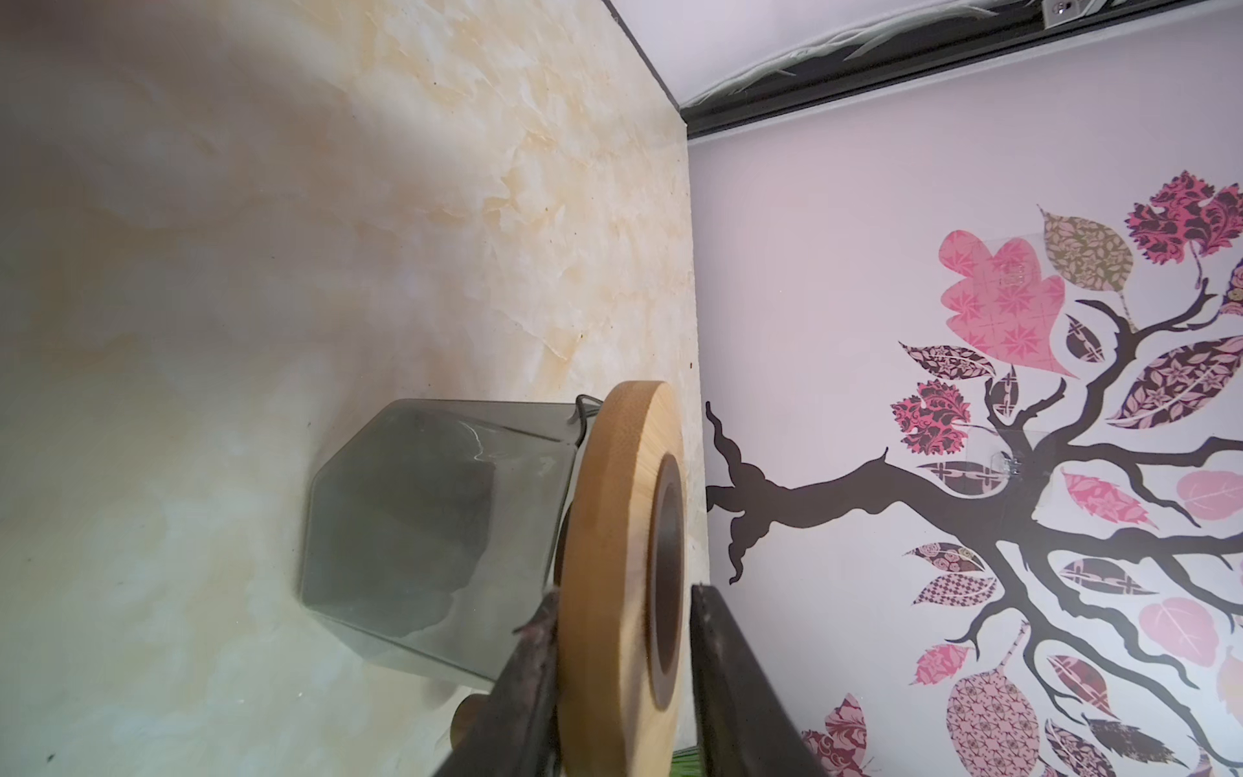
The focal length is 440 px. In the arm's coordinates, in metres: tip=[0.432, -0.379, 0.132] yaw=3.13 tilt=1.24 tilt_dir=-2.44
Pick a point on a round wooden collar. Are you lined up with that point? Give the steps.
Round wooden collar: at (623, 573)
Going straight down, the gripper lands at: (475, 598)
Offset right in the image ≈ -0.019 m (as if seen from straight overhead; perspective puts the point's pixel right of the landing spot)
Offset up in the image ≈ 0.014 m
Image right, in the arm's axes = (cos(yaw), sin(yaw)) = (cos(3.13), sin(3.13)) = (-1.000, 0.012)
Image up, in the arm's axes = (-sin(yaw), cos(yaw)) = (-0.012, -1.000)
Move = offset right * image right + offset up * image up = -0.019 * (-1.000, 0.012) + 0.014 * (-0.012, -1.000) = (0.019, -0.014) m
New position = tip + move = (0.432, -0.379) + (0.019, -0.014) = (0.451, -0.393) m
Length of the move = sqrt(0.019^2 + (-0.014)^2) = 0.024 m
Lined up (within 0.02 m)? 0.024 >= 0.02, so no
